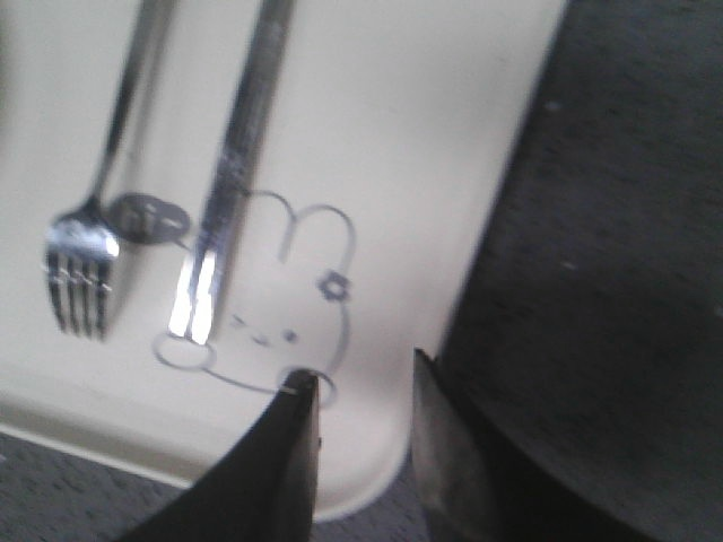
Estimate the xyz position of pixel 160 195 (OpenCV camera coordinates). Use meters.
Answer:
(-0.070, -0.022, 0.199)

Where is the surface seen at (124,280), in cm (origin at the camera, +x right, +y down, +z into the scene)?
(-8.4, 0.8, 20.2)

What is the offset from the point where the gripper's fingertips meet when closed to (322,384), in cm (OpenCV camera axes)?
(-1.6, 1.3, 8.0)

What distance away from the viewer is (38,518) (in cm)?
20.9

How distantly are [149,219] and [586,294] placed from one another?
0.154 m

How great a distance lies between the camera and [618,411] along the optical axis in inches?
7.44

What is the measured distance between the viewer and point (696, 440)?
18.7 cm

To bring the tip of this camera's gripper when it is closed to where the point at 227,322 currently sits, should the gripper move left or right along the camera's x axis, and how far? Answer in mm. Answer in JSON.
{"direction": "left", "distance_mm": 50}

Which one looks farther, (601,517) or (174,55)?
(174,55)

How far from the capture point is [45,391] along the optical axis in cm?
20.6

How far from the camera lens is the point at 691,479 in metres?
0.188

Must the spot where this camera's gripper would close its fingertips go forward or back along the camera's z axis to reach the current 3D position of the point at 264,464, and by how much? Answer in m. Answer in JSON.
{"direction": "back", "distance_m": 0.038}

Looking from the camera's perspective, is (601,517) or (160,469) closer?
(601,517)

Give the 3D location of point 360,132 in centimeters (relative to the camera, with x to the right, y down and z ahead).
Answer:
(0.1, -4.3, 19.2)

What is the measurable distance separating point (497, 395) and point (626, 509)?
57mm

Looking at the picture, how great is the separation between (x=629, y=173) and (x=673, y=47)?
4.2 cm

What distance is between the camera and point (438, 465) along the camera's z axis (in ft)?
0.304

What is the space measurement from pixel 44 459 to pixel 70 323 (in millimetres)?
52

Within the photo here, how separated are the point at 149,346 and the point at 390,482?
0.324ft

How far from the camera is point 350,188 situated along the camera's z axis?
7.59 inches

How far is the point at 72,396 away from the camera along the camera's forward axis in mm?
205

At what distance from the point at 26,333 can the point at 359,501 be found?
5.32 inches

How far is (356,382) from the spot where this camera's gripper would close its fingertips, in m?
0.080

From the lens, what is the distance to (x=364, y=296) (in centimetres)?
19.4
